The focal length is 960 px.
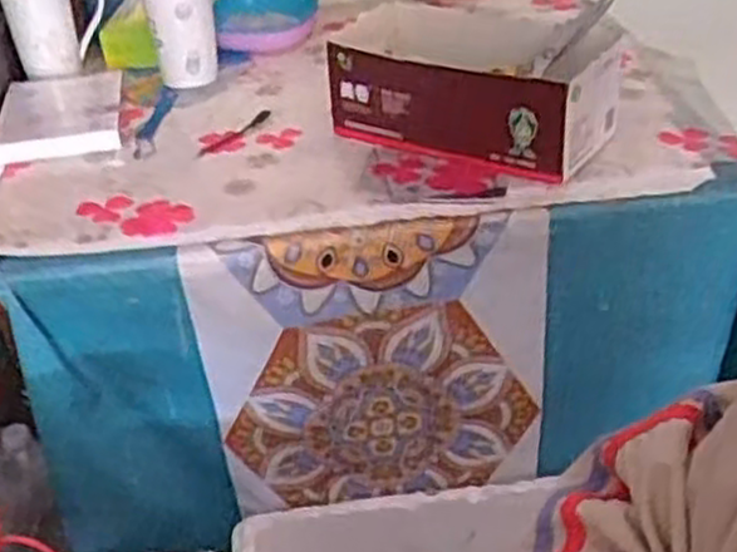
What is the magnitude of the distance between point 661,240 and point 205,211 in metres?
0.41

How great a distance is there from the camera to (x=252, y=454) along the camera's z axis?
94.0 cm

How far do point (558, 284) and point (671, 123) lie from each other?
220 mm

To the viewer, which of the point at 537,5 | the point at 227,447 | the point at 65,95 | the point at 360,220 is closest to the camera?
the point at 360,220

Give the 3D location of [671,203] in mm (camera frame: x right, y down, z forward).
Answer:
(263, -62, 848)

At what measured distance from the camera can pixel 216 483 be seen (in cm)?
96.3

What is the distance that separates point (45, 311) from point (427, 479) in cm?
41.4

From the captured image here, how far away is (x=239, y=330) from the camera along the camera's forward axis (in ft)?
2.80

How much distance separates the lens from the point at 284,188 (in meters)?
0.89

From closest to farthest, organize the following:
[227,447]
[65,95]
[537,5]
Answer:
[227,447] → [65,95] → [537,5]

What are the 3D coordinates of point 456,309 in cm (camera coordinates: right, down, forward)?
(8.0, 3.1, 88.0)

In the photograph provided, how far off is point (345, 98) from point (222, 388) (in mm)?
301

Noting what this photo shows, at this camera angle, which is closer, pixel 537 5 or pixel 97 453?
pixel 97 453

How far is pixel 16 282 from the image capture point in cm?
80.1

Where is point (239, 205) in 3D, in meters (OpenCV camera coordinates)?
(-0.117, -0.063, 0.874)

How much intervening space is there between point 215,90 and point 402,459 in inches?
18.27

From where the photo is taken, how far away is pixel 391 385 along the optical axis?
35.94 inches

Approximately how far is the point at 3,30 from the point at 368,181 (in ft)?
1.60

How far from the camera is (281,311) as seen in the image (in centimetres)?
84.4

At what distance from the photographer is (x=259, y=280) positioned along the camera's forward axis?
0.82 metres

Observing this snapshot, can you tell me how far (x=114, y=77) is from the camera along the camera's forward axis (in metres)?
1.11

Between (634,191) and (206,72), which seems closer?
(634,191)
